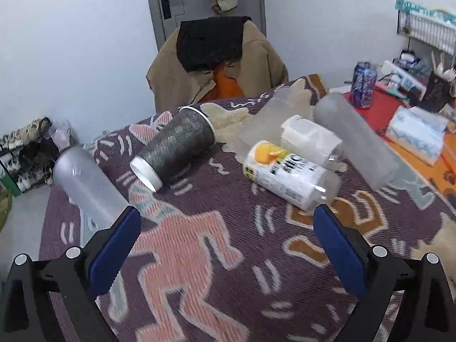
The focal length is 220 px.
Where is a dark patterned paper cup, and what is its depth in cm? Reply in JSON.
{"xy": [190, 133], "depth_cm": 33.0}
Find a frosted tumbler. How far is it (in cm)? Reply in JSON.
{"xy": [369, 155], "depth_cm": 28.4}
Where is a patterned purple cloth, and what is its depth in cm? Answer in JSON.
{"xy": [226, 285], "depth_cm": 21.1}
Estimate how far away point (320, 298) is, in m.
0.185
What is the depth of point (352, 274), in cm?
6.5
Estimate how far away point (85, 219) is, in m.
0.276
